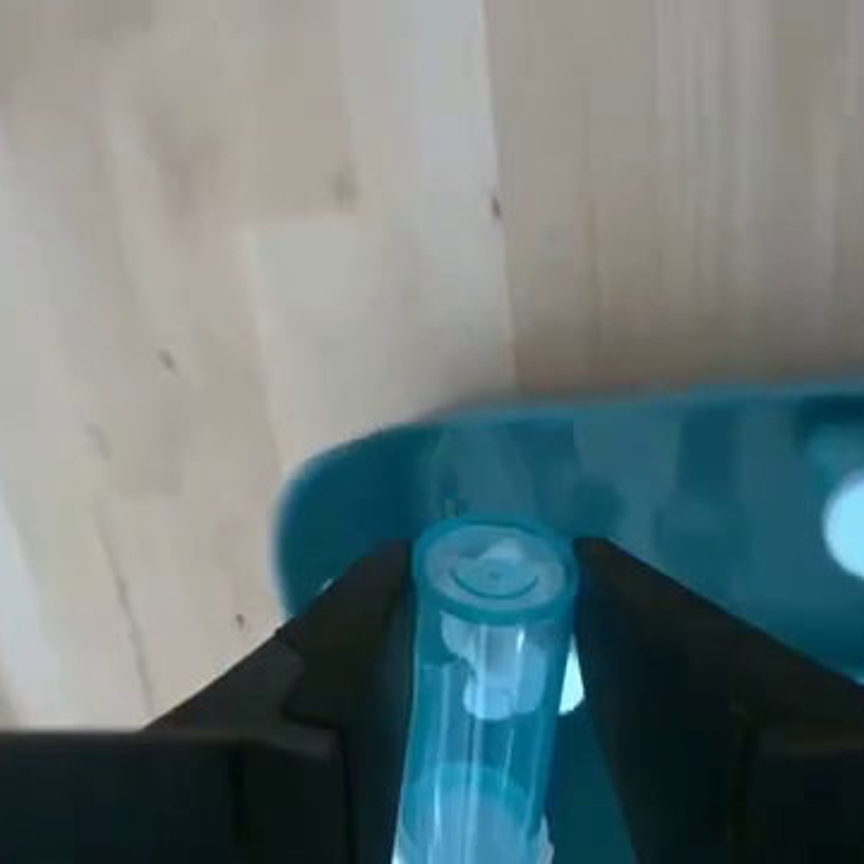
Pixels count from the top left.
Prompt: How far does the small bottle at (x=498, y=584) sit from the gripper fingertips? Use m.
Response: 0.015

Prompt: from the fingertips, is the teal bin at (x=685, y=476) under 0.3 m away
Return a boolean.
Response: True

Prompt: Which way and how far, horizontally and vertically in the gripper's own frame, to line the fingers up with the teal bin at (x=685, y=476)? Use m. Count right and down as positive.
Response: [0.072, 0.040]

